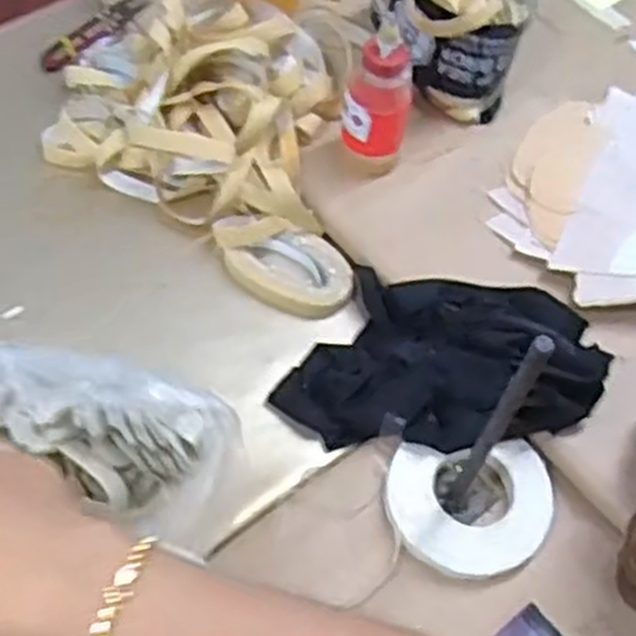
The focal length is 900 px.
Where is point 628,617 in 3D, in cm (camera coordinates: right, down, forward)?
(21.3, 20.5, 60.3)

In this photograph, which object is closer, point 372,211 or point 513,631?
point 513,631

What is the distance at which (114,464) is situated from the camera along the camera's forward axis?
0.486 metres

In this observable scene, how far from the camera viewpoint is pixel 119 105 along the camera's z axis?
788mm

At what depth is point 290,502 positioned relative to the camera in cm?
64.0

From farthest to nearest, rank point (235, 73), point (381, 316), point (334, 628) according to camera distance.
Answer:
point (235, 73) > point (381, 316) > point (334, 628)

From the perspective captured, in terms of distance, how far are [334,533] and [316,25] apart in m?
0.461

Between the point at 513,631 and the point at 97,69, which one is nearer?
the point at 513,631

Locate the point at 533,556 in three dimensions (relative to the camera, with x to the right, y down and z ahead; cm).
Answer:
(15.1, 16.7, 62.1)

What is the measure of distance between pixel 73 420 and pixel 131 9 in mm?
496

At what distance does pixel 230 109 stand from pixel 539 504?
0.405 metres

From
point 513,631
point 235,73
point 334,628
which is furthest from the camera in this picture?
point 235,73

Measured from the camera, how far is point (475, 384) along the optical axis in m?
0.631

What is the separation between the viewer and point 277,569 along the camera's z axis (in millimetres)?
619

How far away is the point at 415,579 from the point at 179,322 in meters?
0.270

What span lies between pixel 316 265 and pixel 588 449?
256mm

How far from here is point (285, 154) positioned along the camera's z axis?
0.751 m

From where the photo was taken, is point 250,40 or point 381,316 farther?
point 250,40

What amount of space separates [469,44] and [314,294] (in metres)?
0.239

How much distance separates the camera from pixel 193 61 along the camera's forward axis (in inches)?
30.70

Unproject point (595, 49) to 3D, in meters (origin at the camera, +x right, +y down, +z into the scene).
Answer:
(0.261, -0.252, 0.853)

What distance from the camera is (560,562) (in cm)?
62.2

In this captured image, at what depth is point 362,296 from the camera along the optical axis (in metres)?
0.719
